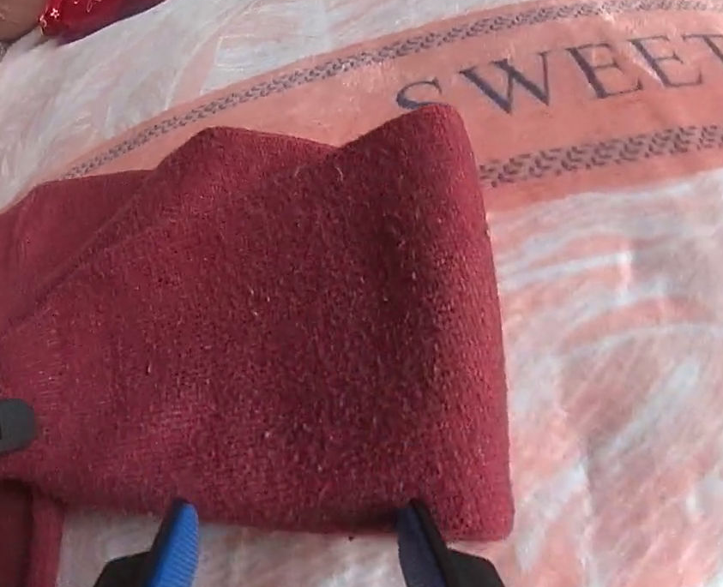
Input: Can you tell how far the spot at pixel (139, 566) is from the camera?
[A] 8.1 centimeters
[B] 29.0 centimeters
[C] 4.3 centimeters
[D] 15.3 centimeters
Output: A
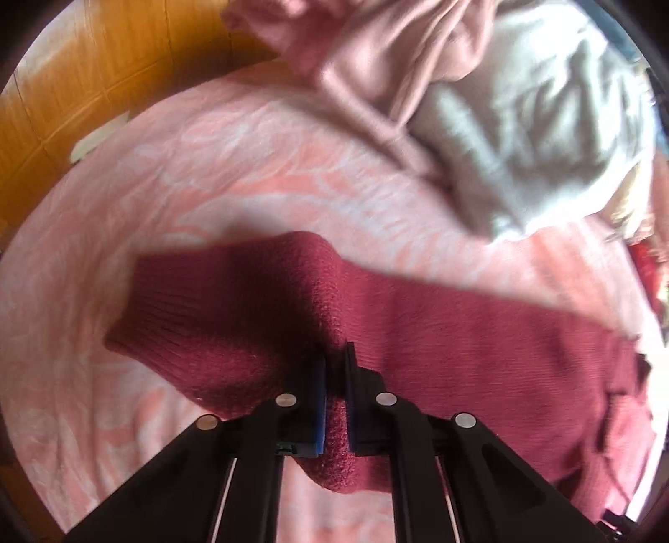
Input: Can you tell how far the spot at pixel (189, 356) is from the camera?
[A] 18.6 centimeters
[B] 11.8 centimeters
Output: B
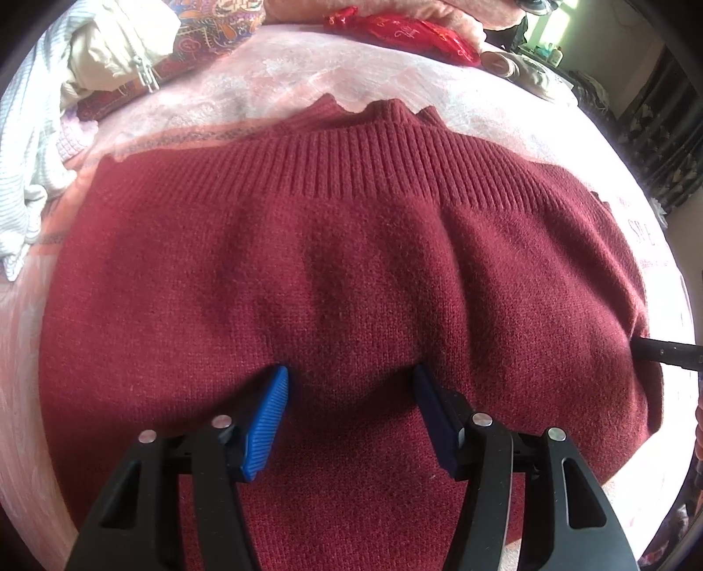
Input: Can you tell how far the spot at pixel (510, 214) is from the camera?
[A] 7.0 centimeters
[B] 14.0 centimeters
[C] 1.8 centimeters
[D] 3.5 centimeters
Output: B
